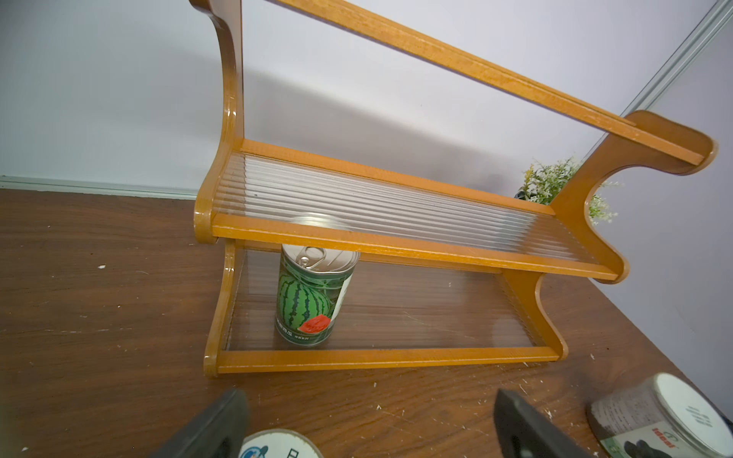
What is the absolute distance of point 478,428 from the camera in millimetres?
304

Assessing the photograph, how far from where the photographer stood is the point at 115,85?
338 mm

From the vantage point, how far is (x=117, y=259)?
1.078 ft

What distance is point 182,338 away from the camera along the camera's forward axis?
28.7 cm

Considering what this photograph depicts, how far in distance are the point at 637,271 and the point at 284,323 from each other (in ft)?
2.715

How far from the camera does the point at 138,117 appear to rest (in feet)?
1.203

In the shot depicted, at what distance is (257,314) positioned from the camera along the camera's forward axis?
0.310 metres

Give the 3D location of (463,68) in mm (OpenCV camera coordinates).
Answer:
(67, -117, 178)

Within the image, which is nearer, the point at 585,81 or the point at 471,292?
the point at 471,292

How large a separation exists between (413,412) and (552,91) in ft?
1.057

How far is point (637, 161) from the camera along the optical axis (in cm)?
30.9

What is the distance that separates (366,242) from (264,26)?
0.322 metres

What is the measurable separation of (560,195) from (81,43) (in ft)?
2.195

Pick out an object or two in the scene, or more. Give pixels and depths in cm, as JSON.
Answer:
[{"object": "can", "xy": [305, 305], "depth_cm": 24.9}]

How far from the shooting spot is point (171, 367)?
0.265 m

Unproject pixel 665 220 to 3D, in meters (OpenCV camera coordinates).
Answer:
(0.685, -0.064, 0.589)

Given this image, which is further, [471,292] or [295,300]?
[471,292]
